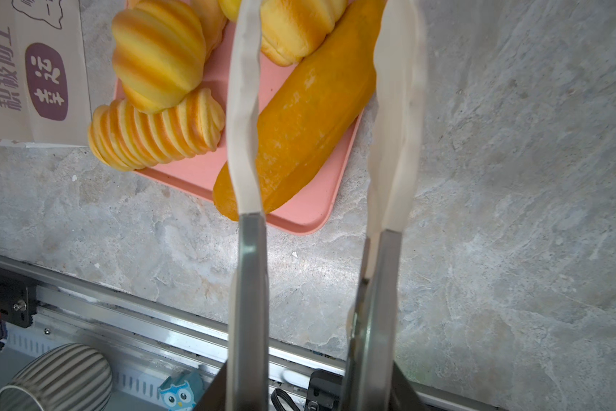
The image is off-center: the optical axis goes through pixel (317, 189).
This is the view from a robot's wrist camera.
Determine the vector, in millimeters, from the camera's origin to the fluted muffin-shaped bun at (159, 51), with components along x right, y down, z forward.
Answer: (-113, -115, 187)
